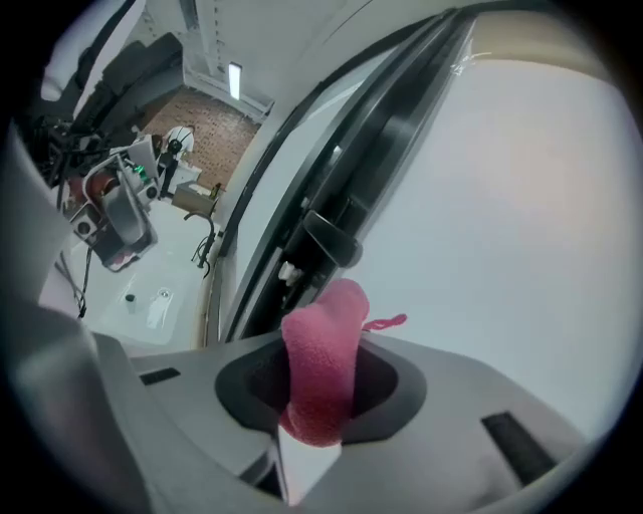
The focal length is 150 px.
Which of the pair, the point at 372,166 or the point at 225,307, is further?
the point at 225,307

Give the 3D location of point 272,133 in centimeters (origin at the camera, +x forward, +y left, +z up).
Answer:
(197.7, 78.8, 187.7)

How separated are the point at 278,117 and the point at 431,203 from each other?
2.840 m

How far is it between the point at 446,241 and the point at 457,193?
6.0 centimetres

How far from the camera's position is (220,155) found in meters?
2.572

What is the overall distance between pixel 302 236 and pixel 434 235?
182 mm

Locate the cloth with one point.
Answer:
[324,371]

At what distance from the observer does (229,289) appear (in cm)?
101.4

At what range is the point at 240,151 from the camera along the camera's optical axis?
2729mm

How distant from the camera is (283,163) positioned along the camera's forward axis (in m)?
0.917

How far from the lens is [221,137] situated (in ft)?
7.876

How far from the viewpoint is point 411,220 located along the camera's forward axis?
165mm

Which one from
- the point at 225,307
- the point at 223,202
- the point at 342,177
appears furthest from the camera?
the point at 223,202

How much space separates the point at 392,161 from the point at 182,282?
158.6cm

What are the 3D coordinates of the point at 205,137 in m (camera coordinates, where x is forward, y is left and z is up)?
(2.243, 2.452, 2.406)

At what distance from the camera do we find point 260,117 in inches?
97.19

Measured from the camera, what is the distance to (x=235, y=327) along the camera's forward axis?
30.7 centimetres

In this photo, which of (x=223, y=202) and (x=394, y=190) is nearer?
(x=394, y=190)
